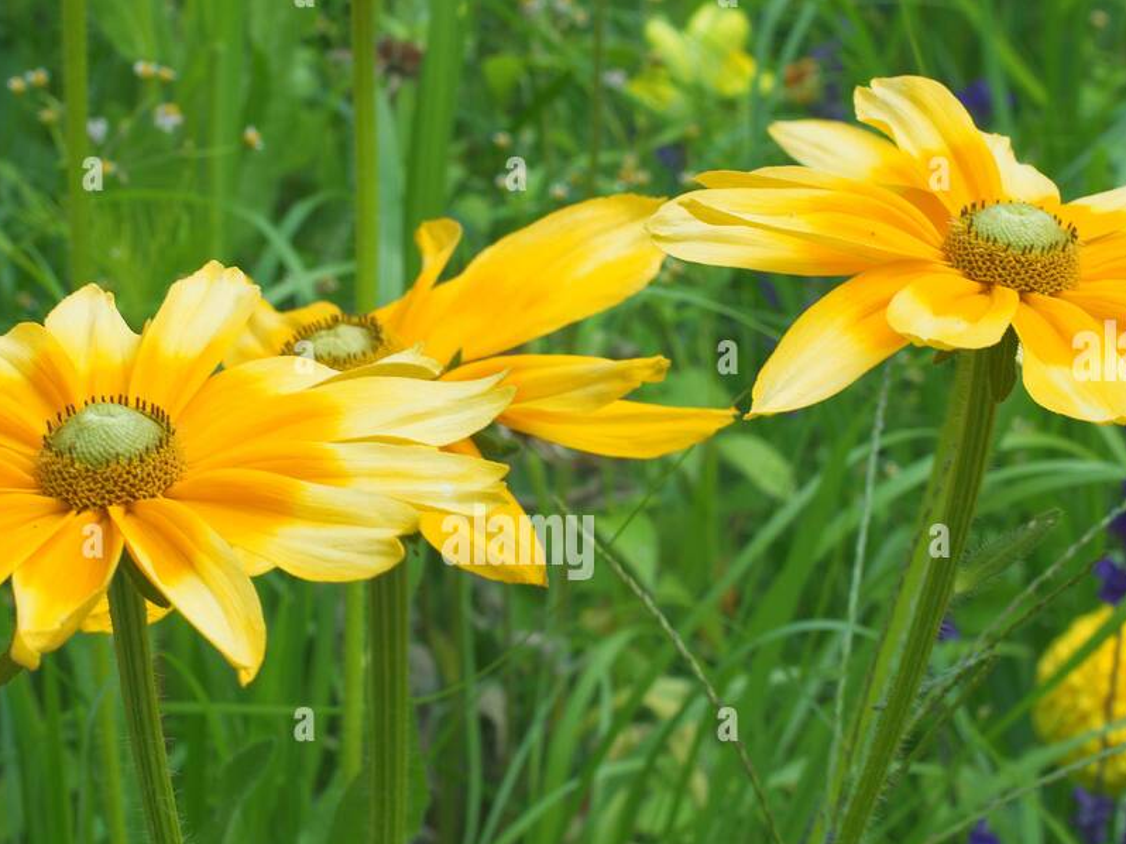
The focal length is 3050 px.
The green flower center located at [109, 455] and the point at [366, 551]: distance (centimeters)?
4.4 centimeters.
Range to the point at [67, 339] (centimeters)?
47.1 centimeters.
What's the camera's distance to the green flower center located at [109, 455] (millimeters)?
427 millimeters.
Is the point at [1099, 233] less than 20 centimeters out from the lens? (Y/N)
N.
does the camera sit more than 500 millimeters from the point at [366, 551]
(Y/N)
N.
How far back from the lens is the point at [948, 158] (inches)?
19.4 inches.
